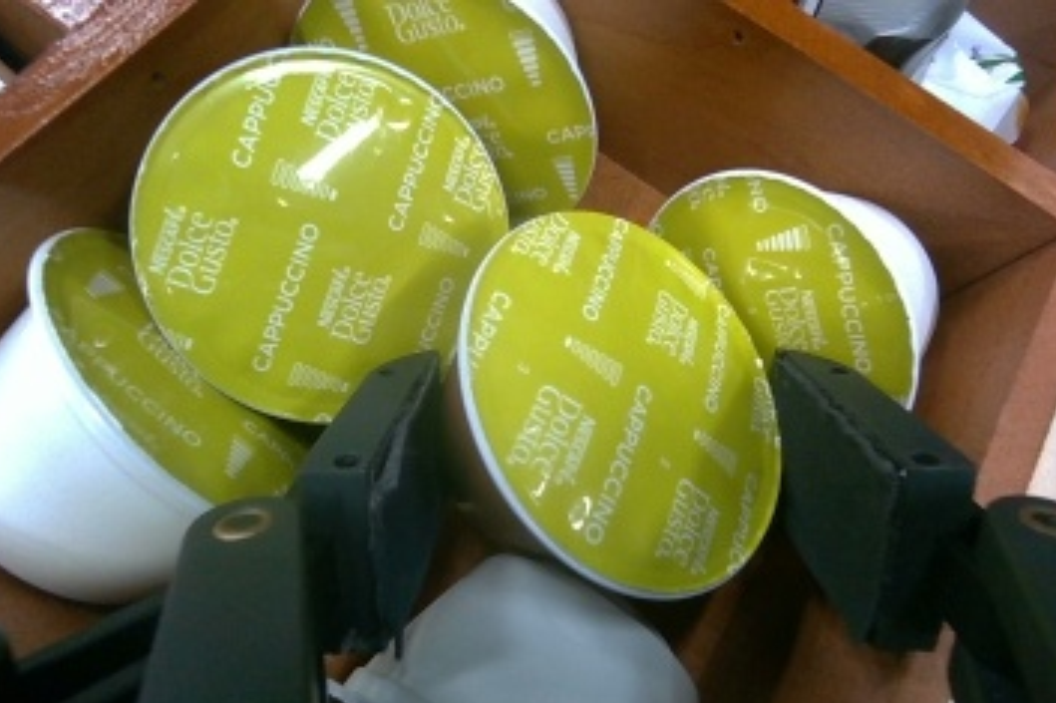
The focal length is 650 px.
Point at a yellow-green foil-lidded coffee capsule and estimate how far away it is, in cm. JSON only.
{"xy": [321, 216], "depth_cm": 9.1}
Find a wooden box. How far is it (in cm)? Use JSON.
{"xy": [731, 85], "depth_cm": 11.1}
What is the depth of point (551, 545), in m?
0.07
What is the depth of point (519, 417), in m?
0.07
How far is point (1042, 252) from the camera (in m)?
0.10
